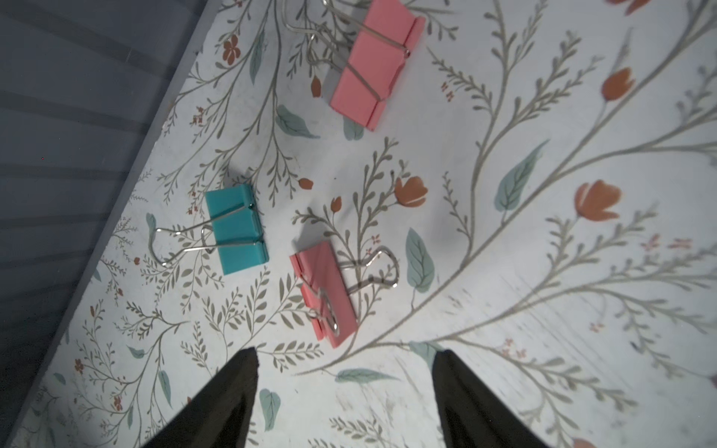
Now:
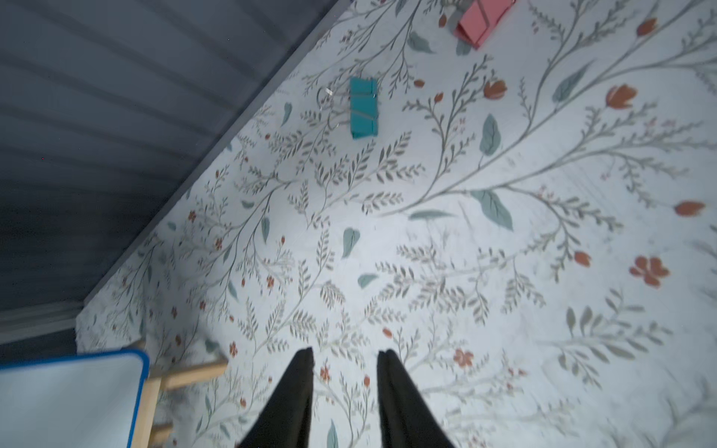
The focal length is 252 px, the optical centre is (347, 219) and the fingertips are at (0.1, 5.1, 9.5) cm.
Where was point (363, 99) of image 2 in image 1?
[232, 220]
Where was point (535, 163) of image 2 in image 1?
[489, 304]
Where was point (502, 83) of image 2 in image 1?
[418, 182]
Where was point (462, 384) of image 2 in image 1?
out of view
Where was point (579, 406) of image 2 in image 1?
out of view
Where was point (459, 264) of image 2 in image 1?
out of view
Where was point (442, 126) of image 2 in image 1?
[350, 246]
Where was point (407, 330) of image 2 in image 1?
out of view
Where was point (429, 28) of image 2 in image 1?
[301, 100]
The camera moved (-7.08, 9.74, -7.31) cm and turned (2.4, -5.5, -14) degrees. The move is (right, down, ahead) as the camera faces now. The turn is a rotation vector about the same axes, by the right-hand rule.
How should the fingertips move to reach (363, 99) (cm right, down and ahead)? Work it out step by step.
Same point in image 1: (232, 220)
Lens distortion: small, but non-square pixels can throw off triangulation
Depth ≈ 23.9 cm
Right of the camera ≈ 1.5 cm
Down from the camera ≈ -10.6 cm
From the fingertips = (right, down, depth) − fingertips = (1.5, -10.6, 23.9) − (0.1, 5.1, 9.5) = (1.4, -15.7, 14.4) cm
If I closed now, would that point be between the fingertips? no
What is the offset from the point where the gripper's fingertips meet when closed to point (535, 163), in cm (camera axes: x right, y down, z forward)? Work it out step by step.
Same point in image 1: (489, 304)
Lens distortion: small
Without the rotation = (489, 304) rotated by (-2.4, 5.5, 14) degrees = (497, 359)
Parallax in y = 359 − 163 = 196 px
Pixels from centre = 359 − 219 = 140 px
Depth = (focal length × move down − pixels from centre × move ahead) ÷ parallax = (252 × 9.74 − 140 × (-7.31)) ÷ 196 = (2454.48 − (-1023.4)) ÷ 196 = 3477.88 ÷ 196 = 17.7 cm
Right of the camera ≈ 13.2 cm
Down from the camera ≈ -3.7 cm
From the fingertips = (right, down, depth) − fingertips = (13.2, -3.7, 17.7) − (0.1, 5.1, 9.5) = (13.1, -8.8, 8.2) cm
If I closed now, would that point be between the fingertips? no
